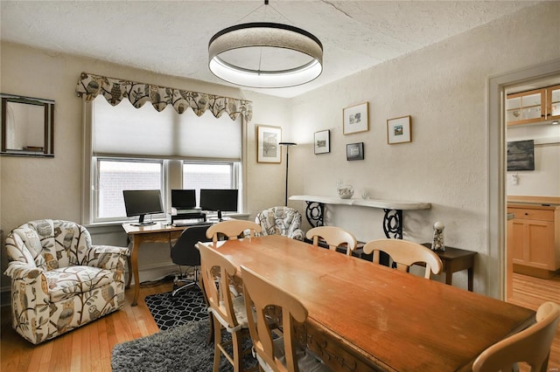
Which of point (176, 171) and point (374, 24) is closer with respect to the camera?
point (374, 24)

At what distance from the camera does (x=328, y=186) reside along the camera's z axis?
4.08 meters

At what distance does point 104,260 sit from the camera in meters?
2.87

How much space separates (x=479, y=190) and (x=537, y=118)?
2.32 m

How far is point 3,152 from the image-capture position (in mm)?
2842

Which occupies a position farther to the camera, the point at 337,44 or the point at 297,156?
the point at 297,156

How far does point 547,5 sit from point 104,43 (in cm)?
366

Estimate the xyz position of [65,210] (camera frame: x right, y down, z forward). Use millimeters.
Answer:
(-2260, 253, 3152)

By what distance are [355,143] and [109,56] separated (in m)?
2.89

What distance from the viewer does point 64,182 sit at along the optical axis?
3.15 metres

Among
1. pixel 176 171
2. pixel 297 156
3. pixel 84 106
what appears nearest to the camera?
pixel 84 106

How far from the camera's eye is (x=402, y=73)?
10.2ft

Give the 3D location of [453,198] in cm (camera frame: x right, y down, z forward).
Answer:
(155, 11, 268)

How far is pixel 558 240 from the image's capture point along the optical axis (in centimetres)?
374

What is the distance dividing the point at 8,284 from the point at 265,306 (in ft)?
10.3

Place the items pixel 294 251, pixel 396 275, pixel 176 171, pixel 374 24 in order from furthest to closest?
pixel 176 171 > pixel 374 24 > pixel 294 251 > pixel 396 275

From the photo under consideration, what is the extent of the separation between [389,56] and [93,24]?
110 inches

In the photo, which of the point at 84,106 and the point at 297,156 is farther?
the point at 297,156

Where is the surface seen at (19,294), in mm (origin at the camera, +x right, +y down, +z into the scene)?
(-1973, 826, 2271)

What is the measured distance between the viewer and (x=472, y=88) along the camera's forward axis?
256 cm

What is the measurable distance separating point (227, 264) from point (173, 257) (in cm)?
182

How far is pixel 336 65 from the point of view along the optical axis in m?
3.42

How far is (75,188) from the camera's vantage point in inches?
126
